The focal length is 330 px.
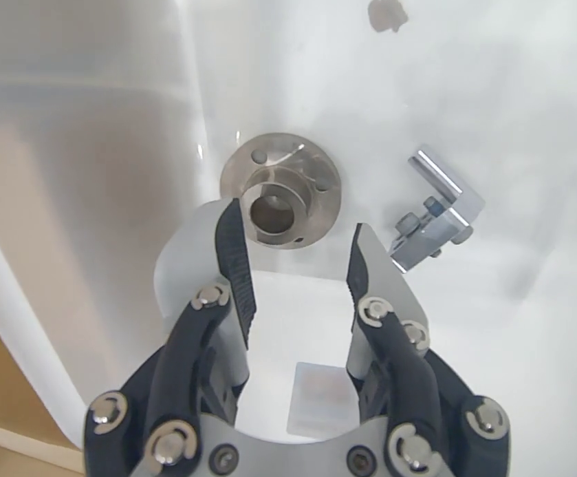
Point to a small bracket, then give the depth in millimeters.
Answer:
(437, 211), 132 millimeters

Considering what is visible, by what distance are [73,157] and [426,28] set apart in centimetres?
12.1

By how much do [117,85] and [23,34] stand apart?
0.110ft

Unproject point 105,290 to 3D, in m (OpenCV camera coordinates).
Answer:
(-0.062, 0.018, 0.108)

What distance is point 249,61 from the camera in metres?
0.12

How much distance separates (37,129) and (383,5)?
0.11 meters

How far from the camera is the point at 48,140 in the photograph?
0.08m

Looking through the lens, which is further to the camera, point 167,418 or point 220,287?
point 220,287

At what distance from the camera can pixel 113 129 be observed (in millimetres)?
98

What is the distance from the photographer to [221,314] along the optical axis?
0.293ft

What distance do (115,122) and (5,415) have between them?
228 millimetres

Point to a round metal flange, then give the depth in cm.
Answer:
(282, 196), 13.2 cm

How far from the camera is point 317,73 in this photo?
12.3 centimetres

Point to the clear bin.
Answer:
(84, 73)

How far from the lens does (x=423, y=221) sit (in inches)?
5.37

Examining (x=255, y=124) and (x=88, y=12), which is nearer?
(x=88, y=12)

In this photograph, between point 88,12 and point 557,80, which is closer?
point 88,12

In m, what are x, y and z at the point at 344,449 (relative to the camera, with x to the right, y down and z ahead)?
(0.011, 0.040, 0.062)

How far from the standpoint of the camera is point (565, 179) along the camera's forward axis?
0.436 ft

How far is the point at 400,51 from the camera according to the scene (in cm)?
11.7
